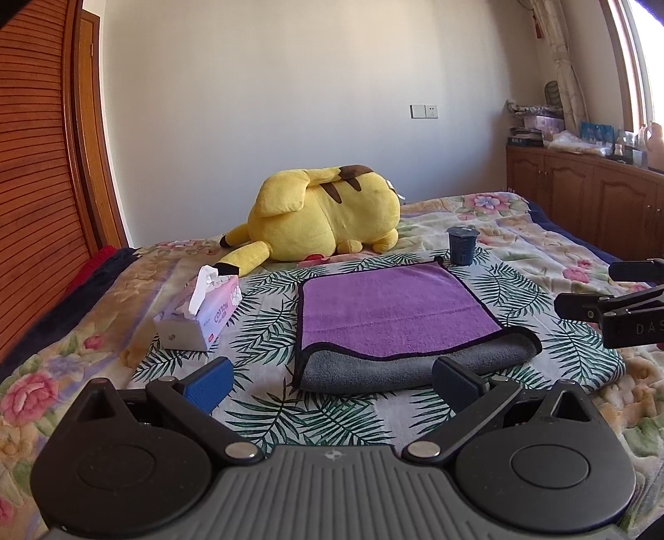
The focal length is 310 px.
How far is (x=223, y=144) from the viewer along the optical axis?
1.419m

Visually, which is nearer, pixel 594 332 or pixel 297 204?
pixel 594 332

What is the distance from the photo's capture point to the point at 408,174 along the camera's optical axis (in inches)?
62.76

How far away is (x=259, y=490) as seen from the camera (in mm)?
47

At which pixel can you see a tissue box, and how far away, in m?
(202, 313), 0.382 m

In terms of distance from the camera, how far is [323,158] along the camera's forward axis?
1.521m

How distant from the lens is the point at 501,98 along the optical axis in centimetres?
140.9

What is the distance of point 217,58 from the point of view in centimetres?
119.4

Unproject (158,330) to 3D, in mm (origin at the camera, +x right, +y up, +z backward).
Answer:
(-250, -61, -384)

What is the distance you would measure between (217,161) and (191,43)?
733 mm

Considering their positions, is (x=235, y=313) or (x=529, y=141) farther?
(x=529, y=141)

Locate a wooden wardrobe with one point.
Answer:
[37, 166]

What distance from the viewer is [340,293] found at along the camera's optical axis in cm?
49.5

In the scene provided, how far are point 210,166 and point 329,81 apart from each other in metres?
0.770

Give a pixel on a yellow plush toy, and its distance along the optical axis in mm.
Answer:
(323,215), 681 mm

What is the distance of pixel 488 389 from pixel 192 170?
5.645 feet

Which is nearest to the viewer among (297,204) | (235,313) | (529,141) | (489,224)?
(235,313)

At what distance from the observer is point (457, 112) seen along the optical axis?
1.452 meters

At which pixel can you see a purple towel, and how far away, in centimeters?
(394, 310), 43.3 centimeters

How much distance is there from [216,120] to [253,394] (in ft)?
5.016

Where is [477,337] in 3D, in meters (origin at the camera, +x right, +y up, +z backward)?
(0.177, -0.062, -0.355)

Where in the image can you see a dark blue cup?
(461, 246)
